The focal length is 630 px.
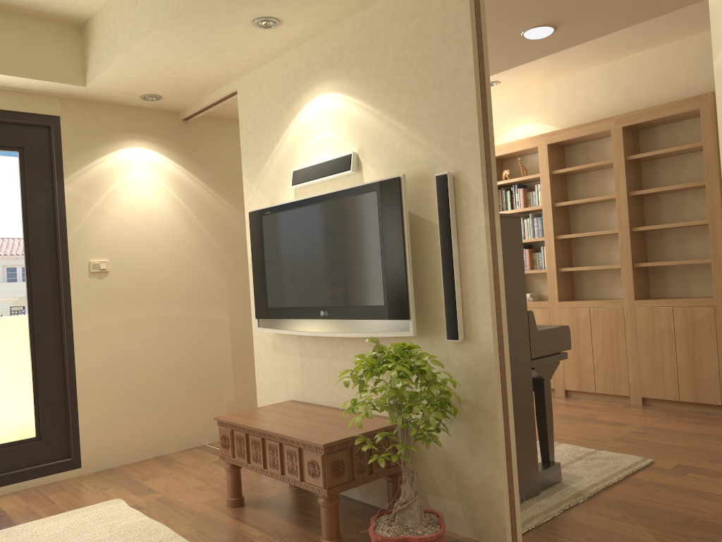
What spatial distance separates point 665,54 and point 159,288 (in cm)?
454

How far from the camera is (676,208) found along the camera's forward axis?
5.22 metres

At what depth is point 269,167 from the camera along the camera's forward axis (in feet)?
13.0

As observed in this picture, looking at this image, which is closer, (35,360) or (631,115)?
(35,360)

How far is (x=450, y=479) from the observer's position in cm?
292

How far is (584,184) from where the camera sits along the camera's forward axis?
19.1ft

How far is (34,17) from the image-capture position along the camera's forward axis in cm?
395

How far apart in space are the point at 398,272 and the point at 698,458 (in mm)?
2307

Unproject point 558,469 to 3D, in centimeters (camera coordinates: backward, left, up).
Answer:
(-344, -109, -109)

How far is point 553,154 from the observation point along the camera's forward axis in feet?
19.1

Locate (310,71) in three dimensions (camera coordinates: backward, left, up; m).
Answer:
(-3.59, 0.29, 1.14)

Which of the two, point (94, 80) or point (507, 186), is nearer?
point (94, 80)

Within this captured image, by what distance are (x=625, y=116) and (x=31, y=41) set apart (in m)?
4.47

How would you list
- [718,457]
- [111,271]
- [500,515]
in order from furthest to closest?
[111,271] > [718,457] > [500,515]

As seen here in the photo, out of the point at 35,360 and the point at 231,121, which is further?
the point at 231,121

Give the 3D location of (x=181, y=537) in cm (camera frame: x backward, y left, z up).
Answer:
(-308, 88, -131)

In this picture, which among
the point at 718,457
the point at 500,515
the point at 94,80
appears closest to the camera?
the point at 500,515

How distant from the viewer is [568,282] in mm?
5886

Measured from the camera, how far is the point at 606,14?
138 inches

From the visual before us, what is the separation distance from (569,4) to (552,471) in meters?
2.51

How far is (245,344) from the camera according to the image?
203 inches

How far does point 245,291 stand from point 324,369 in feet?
5.90

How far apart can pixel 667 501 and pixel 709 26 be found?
3741 mm
